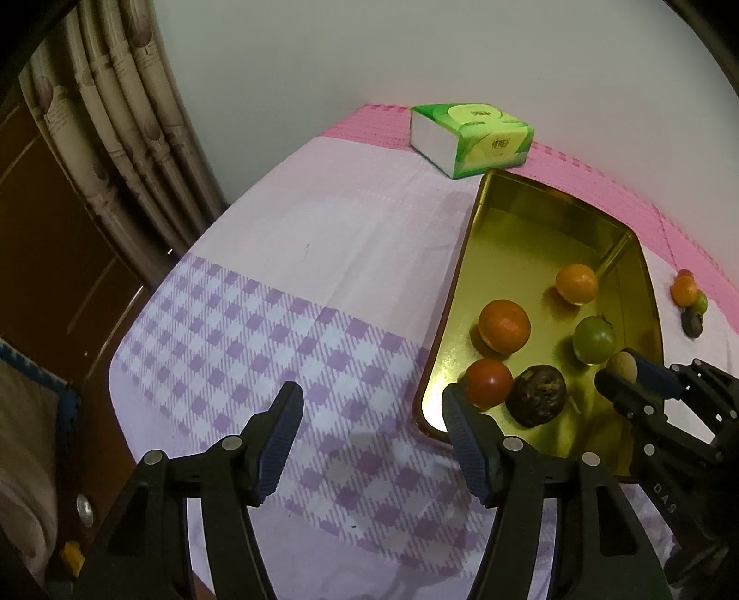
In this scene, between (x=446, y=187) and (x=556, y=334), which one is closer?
(x=556, y=334)

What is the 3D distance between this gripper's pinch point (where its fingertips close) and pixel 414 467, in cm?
6.7

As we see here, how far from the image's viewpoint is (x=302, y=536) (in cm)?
12.9

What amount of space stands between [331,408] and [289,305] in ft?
0.279

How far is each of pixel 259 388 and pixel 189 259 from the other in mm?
165

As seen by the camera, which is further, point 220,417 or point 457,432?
point 220,417

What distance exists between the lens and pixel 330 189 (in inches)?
11.14

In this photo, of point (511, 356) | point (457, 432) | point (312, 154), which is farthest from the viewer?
point (312, 154)

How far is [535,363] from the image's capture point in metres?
0.177

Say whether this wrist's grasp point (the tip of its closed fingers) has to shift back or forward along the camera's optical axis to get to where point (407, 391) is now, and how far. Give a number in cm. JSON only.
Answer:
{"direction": "forward", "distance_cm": 4.4}

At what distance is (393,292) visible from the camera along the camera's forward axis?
21.2 centimetres

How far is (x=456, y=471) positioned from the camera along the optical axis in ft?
0.484

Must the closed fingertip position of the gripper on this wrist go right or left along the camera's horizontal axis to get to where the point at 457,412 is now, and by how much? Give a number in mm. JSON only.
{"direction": "right", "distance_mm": 32}

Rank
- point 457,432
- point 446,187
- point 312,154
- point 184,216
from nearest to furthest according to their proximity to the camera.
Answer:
point 457,432
point 446,187
point 312,154
point 184,216

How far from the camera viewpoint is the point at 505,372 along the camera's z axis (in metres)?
0.154

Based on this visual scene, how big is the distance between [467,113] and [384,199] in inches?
6.15

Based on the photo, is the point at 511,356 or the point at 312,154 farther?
the point at 312,154

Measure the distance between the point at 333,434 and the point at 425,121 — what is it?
328 mm

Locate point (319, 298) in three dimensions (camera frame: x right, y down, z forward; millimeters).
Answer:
(-38, -9, 213)

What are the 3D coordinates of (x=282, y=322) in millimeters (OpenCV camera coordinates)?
(-65, 9, 204)

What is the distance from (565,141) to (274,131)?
641 mm

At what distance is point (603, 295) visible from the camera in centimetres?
20.3

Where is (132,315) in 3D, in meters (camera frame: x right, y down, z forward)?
(-0.929, 0.015, 0.826)

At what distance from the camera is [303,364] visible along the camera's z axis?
187 mm

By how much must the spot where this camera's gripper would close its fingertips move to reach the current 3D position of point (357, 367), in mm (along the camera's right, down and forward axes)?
(-8, 2, 54)

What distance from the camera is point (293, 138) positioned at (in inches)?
22.88

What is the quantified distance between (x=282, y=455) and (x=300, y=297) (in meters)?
0.145
